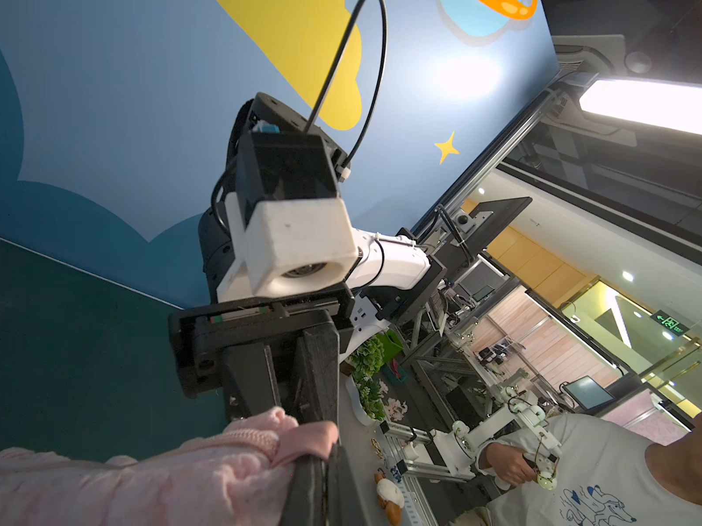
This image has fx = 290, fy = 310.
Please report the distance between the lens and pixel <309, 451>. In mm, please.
83 millimetres

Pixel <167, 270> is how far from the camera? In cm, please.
62.7 centimetres

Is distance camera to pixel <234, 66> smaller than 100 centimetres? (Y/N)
Y

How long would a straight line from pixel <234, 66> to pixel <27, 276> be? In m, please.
0.463 metres

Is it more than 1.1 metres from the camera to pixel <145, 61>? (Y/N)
N

